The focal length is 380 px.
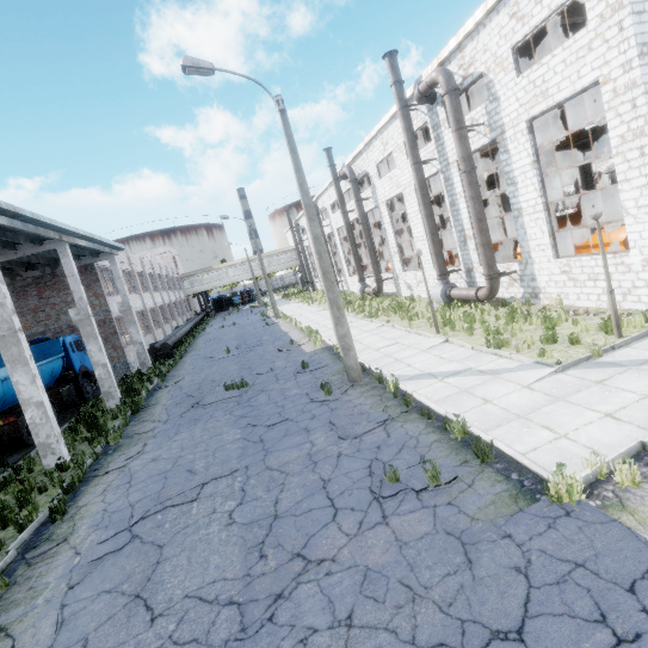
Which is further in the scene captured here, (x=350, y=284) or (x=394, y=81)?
(x=350, y=284)

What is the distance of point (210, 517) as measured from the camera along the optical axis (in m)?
7.33

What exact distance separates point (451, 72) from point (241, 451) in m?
15.9

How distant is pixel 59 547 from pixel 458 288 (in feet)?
56.4

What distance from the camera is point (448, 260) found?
25749 mm

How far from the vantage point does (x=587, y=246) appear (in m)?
15.1

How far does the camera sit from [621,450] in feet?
18.1

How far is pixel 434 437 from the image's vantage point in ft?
25.2

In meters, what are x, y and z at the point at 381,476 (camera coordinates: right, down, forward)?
(1.04, 2.69, 6.93)

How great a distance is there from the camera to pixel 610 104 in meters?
10.1

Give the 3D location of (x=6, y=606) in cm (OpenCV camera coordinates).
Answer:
(-502, 446, 662)

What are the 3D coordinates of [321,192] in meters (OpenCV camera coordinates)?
(-0.17, -13.93, 39.51)

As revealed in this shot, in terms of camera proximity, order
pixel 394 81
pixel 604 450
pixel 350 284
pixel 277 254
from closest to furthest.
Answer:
pixel 604 450, pixel 394 81, pixel 350 284, pixel 277 254

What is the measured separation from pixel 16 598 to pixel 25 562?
1127 mm

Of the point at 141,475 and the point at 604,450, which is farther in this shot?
the point at 141,475

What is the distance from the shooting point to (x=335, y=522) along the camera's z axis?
20.2 feet

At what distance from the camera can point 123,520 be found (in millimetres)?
8068

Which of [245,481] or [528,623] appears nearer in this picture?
[528,623]

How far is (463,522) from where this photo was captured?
5.35 metres

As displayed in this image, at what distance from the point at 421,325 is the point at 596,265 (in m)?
7.16

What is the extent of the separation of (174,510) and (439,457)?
529 centimetres

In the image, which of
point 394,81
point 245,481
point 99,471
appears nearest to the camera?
point 245,481

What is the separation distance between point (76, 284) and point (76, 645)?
15.7 m
